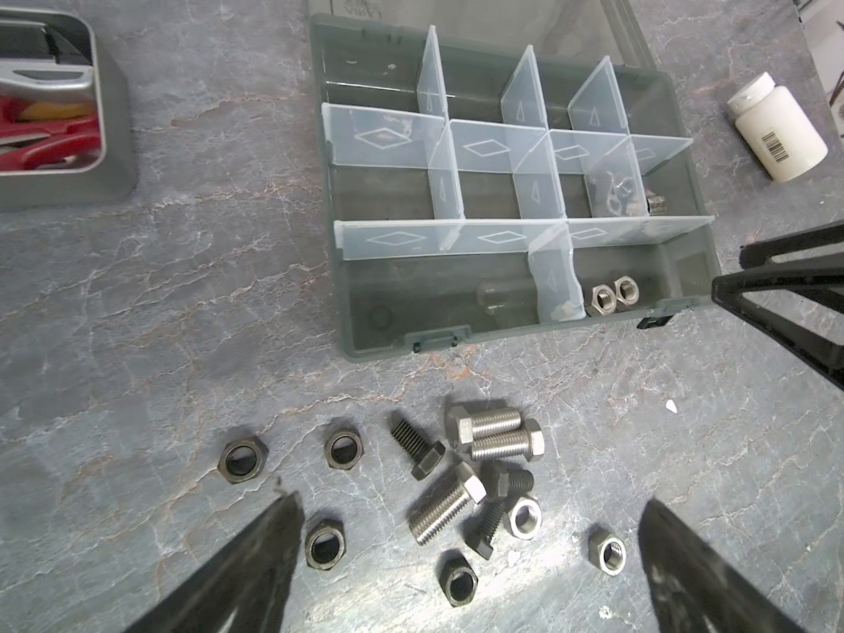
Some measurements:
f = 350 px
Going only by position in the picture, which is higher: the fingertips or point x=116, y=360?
point x=116, y=360
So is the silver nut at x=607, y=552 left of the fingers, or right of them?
right
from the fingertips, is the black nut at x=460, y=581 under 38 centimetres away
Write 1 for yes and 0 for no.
1
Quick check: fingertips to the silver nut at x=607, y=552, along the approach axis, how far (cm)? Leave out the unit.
9.6
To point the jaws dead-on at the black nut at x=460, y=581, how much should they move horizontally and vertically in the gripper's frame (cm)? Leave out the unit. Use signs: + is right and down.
[-0.4, 15.2]
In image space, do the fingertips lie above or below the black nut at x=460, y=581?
above
